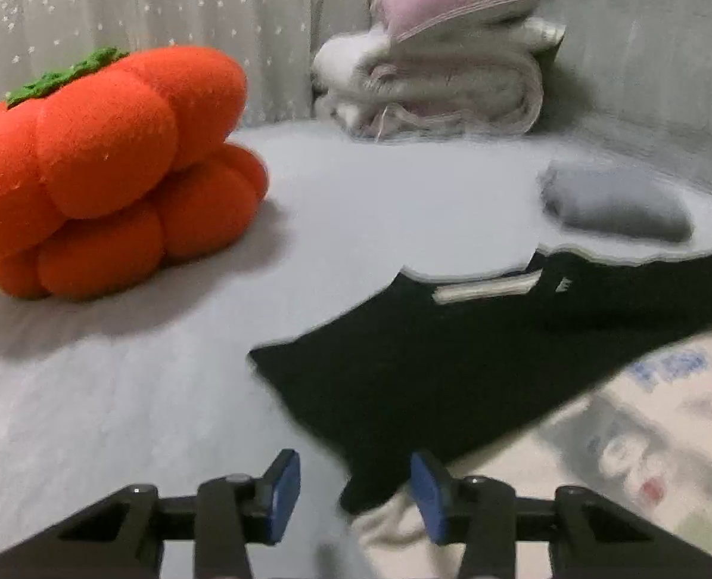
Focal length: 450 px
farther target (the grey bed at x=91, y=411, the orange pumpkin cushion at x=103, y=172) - the orange pumpkin cushion
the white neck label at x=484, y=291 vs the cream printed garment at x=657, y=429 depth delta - 5.9 inches
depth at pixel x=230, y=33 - 78.6 inches
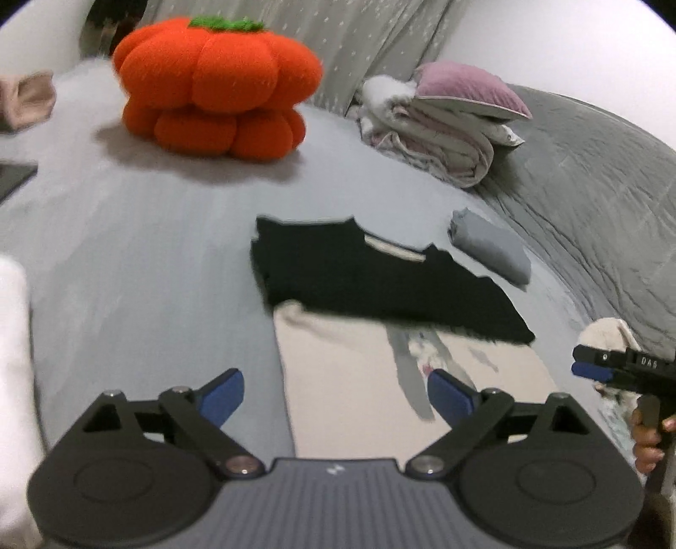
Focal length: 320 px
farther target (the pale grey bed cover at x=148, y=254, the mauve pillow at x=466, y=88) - the mauve pillow
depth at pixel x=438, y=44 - 72.5 inches
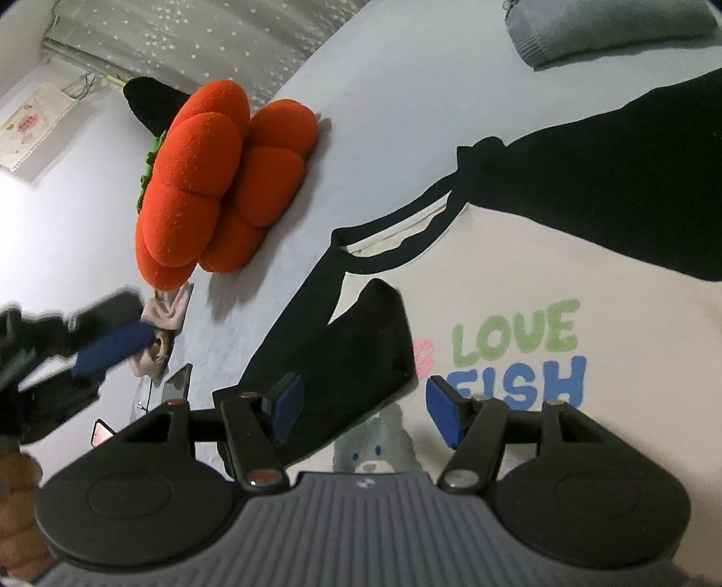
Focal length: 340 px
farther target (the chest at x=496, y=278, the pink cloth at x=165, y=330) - the pink cloth
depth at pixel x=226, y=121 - 15.6 inches
